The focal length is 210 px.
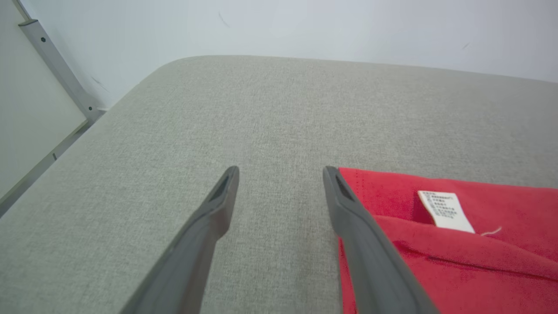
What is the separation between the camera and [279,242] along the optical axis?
144 millimetres

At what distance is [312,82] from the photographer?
0.939ft

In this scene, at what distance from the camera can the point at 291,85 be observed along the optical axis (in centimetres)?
28.1

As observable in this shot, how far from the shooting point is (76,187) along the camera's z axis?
0.182 m

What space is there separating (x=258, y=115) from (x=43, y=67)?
710mm

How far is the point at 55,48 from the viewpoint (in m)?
0.557

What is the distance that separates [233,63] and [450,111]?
308mm

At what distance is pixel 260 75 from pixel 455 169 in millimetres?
252

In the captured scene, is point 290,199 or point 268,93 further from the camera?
point 268,93

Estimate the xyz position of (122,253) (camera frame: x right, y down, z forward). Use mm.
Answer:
(-105, 70, 141)

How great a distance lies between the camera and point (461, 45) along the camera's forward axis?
1.506ft

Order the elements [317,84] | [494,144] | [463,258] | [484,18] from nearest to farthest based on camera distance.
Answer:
[463,258] < [494,144] < [317,84] < [484,18]

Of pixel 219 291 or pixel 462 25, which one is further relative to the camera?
pixel 462 25

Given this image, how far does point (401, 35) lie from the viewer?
462 millimetres

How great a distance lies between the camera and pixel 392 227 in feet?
0.387

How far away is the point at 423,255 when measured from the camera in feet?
0.407

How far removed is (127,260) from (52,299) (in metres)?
0.048

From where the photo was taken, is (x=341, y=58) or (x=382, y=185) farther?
(x=341, y=58)

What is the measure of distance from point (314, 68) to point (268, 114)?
144 mm

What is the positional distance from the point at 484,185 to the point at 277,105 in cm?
20.0

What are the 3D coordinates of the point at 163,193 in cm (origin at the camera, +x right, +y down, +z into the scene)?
(-9.2, 3.5, 17.2)

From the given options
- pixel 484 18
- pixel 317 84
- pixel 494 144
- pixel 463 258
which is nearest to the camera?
pixel 463 258

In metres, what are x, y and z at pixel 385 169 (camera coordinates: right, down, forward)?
(0.092, 0.016, 0.178)
